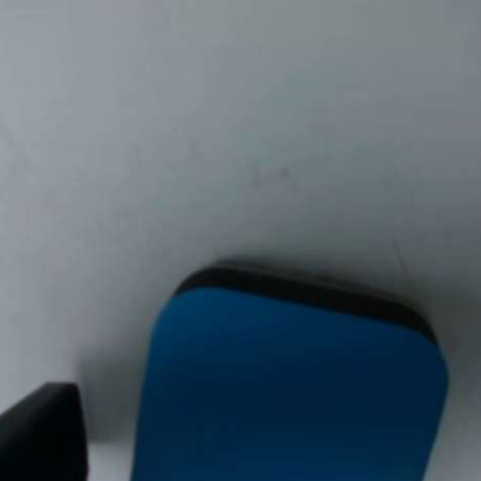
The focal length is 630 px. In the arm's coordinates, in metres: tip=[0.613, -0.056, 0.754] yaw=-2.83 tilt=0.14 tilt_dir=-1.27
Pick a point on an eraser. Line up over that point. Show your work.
Eraser: pixel (294, 393)
Spot straight below the gripper: (318, 407)
Error right in the image ≈ -0.004 m
Error up in the image ≈ 0.006 m
Image right, in the arm's axes = (cos(yaw), sin(yaw)) = (cos(-2.83), sin(-2.83)) = (-0.952, -0.307)
Image up, in the arm's axes = (-sin(yaw), cos(yaw)) = (0.307, -0.952)
Move = error right × image right + error up × image up = -0.004 × (-0.952, -0.307) + 0.006 × (0.307, -0.952) = (0.006, -0.004) m
Goal = tip + move = (0.613, -0.056) + (0.006, -0.004) = (0.619, -0.060) m
Distance to move = √(0.006² + (-0.004)²) = 0.007 m
Lined up before moving (within 0.02 m)? 0.007 < 0.02, so yes
